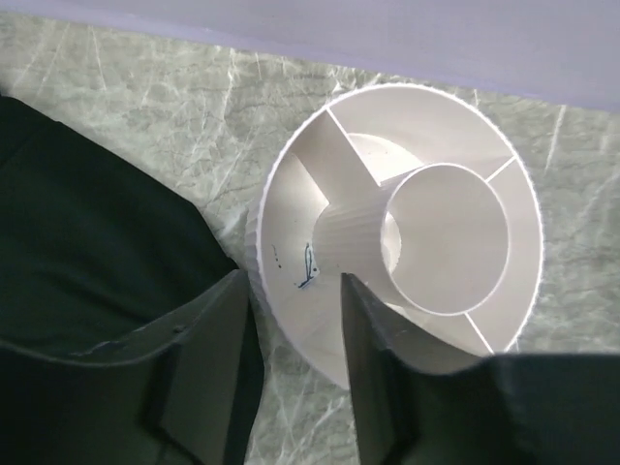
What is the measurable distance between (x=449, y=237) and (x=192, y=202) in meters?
0.155

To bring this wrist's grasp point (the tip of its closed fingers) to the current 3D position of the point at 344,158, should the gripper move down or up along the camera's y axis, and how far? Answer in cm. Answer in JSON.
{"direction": "up", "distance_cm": 5.5}

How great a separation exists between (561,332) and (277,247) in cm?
25.5

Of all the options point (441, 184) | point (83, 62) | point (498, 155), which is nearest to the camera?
point (441, 184)

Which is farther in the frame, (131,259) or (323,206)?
(323,206)

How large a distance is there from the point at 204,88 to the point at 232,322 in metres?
0.184

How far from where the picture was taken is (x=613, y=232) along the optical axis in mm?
338

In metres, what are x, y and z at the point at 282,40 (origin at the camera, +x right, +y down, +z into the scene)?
(-0.018, -0.132, 0.255)

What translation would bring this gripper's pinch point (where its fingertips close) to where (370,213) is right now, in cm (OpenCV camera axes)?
(3.2, -2.7, 1.3)

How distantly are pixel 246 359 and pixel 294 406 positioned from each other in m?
0.054

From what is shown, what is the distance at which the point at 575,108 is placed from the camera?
1.095 ft

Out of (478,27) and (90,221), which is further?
(478,27)

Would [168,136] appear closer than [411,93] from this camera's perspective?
No

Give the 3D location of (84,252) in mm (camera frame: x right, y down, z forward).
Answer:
(-115, 9, 192)

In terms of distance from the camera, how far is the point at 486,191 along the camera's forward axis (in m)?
0.160

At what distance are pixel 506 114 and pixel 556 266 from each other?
135 millimetres

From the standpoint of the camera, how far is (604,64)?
0.894 feet

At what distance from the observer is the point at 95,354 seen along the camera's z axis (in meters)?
0.069

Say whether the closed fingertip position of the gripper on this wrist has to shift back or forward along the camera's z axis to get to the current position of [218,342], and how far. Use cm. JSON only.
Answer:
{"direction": "back", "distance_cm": 5.0}

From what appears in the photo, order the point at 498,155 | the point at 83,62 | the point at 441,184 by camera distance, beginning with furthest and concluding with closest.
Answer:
the point at 83,62 → the point at 498,155 → the point at 441,184

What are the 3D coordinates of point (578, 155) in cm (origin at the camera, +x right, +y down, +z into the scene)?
(23.8, -7.0, 33.1)

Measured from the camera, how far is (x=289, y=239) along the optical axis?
0.252m

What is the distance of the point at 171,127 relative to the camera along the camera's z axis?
9.45 inches

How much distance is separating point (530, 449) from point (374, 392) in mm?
41

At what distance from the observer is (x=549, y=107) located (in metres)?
0.325

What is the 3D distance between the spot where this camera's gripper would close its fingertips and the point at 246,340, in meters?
0.096

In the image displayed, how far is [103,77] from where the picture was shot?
23.0 cm
